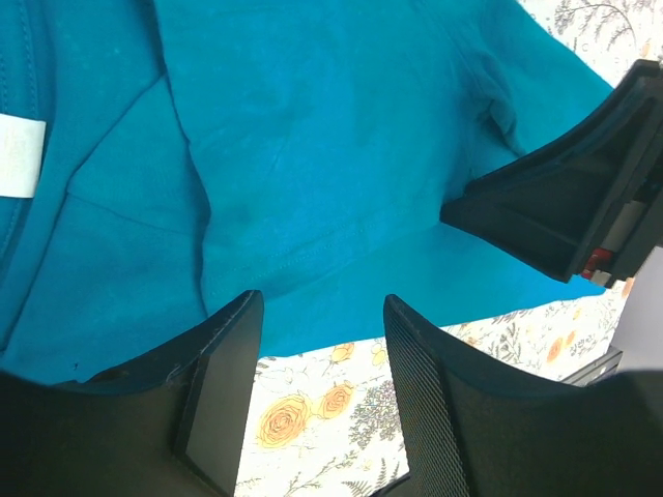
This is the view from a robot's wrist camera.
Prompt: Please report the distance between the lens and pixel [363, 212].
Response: 0.222 metres

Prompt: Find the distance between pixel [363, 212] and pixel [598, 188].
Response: 0.114 metres

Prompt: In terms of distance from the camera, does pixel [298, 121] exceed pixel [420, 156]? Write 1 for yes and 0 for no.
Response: 0

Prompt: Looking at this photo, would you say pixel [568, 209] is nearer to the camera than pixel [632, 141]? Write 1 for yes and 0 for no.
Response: 0

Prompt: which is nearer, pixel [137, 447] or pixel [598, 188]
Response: pixel [137, 447]

